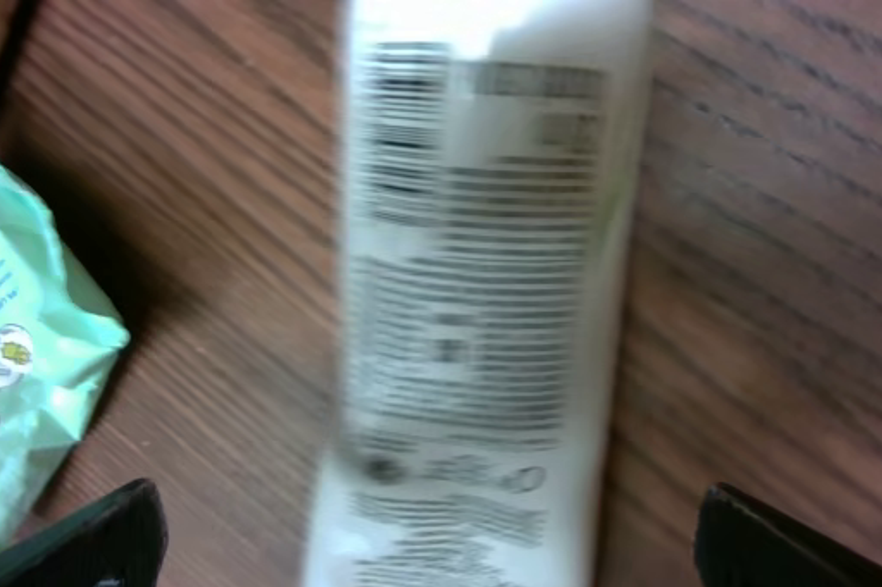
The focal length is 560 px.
What move in the plane normal to the approach direction makes the tool tip face the packet located at (6, 336) head-on?
Options: left: 0.10 metres, then up: 0.01 metres | right: 0.10 metres, then up: 0.01 metres
Answer: left: 0.10 metres, then up: 0.01 metres
How far is it, along the gripper's heading, from the fingertips to the packet located at (6, 336)?
Options: 0.10 metres | 0.04 metres | 0.21 metres | 0.44 metres
Answer: 0.04 metres
